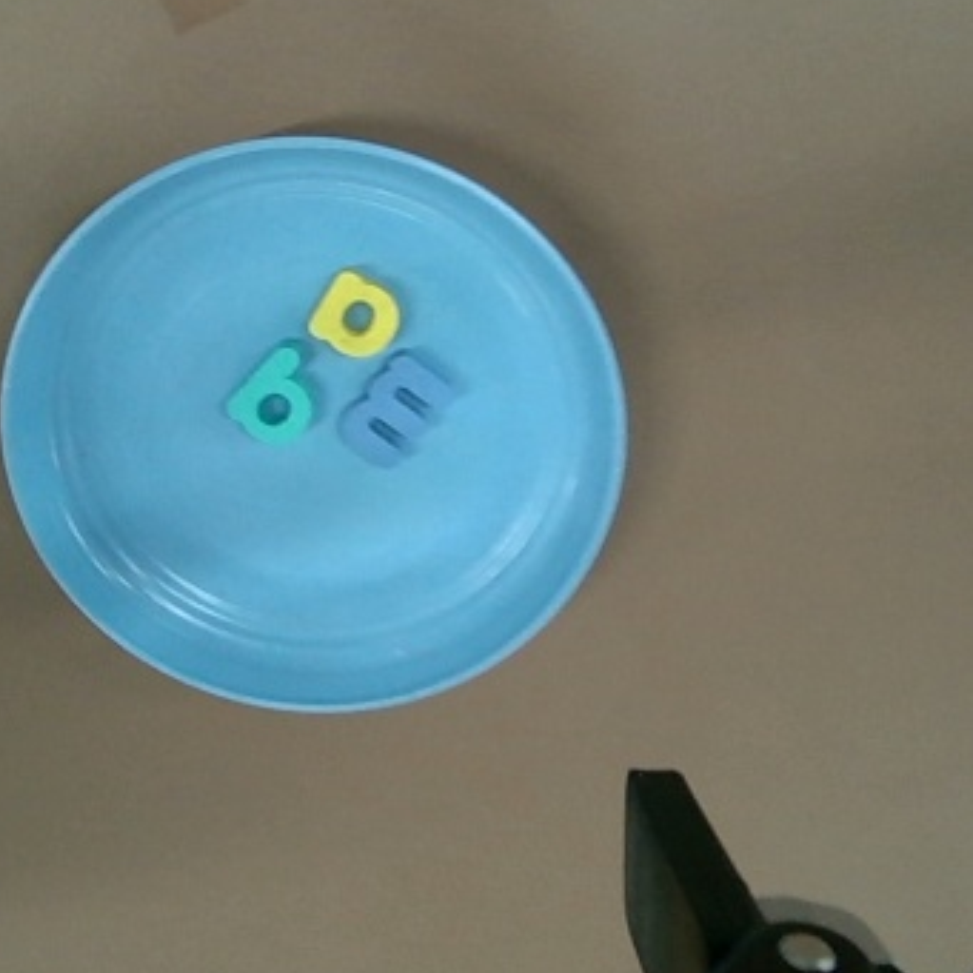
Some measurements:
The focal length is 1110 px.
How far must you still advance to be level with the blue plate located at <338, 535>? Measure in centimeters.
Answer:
22.0 cm.
